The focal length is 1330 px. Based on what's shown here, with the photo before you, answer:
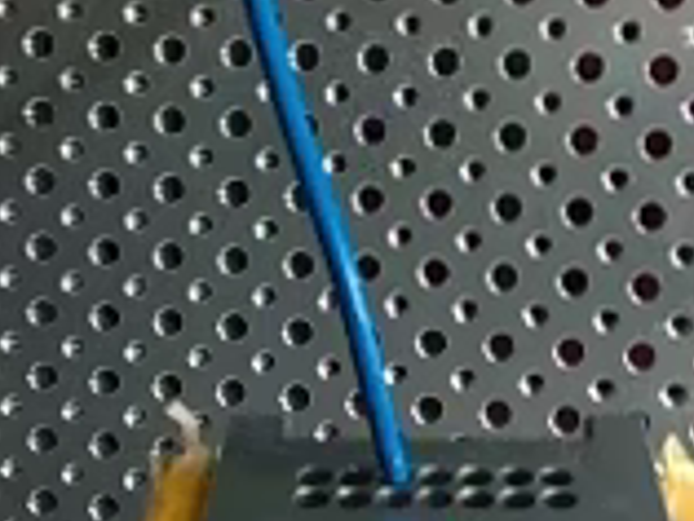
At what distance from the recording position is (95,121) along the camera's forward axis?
0.400 meters

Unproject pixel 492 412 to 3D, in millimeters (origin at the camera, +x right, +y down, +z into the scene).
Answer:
(43, 45, 388)

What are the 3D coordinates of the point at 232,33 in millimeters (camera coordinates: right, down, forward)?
(-33, -65, 386)

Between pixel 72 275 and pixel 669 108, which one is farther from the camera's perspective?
pixel 72 275

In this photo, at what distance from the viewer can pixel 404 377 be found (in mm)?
389

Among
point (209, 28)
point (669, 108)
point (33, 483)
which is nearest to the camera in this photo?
point (669, 108)

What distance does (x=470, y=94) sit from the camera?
1.230 ft

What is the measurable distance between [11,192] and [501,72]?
0.152m

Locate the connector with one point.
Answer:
(435, 514)

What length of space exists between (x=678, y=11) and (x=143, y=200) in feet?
0.533

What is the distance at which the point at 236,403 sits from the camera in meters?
0.401

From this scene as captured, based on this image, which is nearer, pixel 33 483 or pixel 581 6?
pixel 581 6

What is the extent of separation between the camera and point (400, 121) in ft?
1.241

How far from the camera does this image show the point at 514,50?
36.9 cm

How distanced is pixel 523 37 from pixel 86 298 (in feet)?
0.498

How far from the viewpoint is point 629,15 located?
36.1cm

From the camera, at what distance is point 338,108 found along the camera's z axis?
38.2 cm

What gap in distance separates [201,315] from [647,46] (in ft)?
0.495
